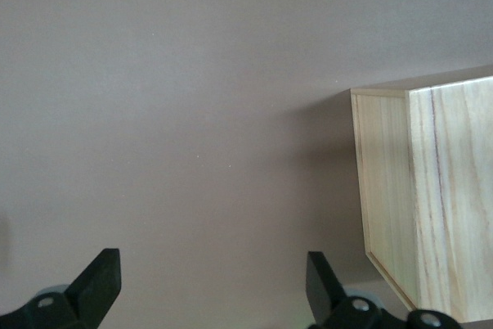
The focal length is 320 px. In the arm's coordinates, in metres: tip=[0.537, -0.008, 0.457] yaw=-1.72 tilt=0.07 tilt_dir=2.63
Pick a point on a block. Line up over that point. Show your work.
Block: pixel (423, 128)
Going straight down, the gripper lands at: (234, 145)
Offset right in the picture ≈ 0.245 m
Offset up in the picture ≈ 0.047 m
Picture right, in the arm's axes = (cos(yaw), sin(yaw)) = (cos(-1.72), sin(-1.72)) = (-0.149, -0.989)
Picture up, in the arm's axes = (-sin(yaw), cos(yaw)) = (0.989, -0.149)
Move = offset right × picture right + offset up × picture up = 0.245 × (-0.149, -0.989) + 0.047 × (0.989, -0.149) = (0.010, -0.249) m
Target = tip + move = (0.537, -0.008) + (0.010, -0.249) = (0.547, -0.257) m
Distance to move = √(0.010² + (-0.249)²) = 0.249 m
Lined up before the move (within 0.02 m)? 0.249 ≥ 0.02, so no
